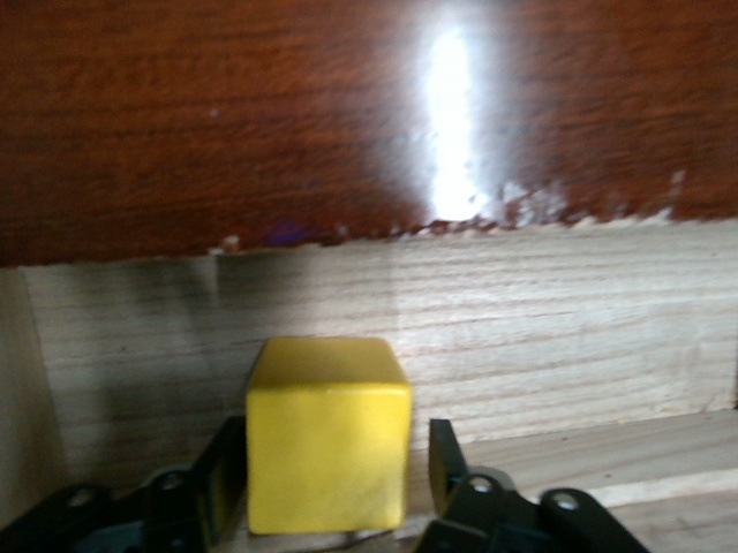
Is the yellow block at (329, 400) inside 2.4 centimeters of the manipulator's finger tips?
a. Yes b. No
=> b
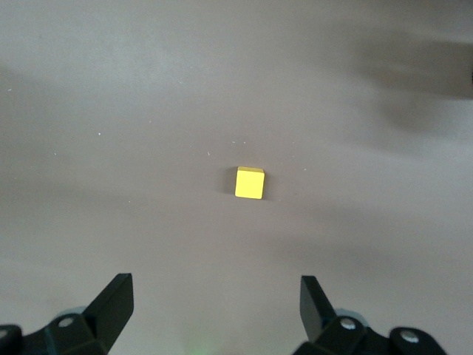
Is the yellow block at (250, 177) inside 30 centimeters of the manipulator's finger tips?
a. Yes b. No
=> b
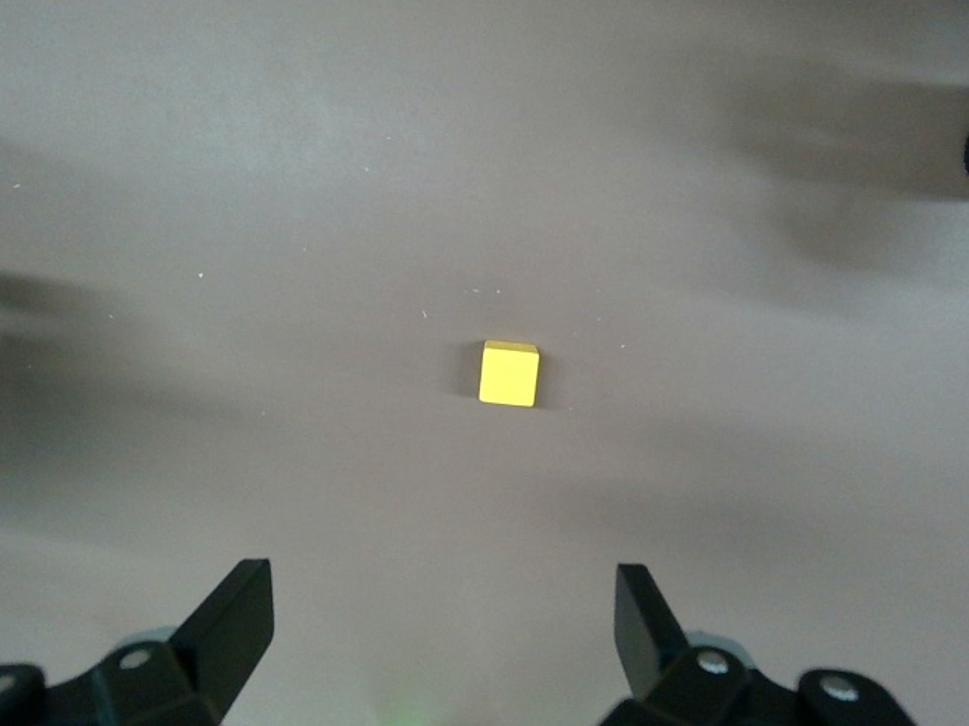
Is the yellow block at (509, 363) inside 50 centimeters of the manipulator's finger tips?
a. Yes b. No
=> a
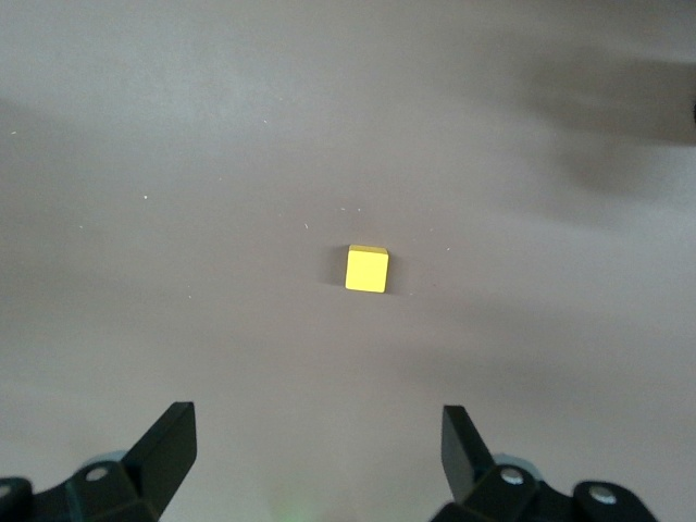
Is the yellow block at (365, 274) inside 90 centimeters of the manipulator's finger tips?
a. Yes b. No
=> a
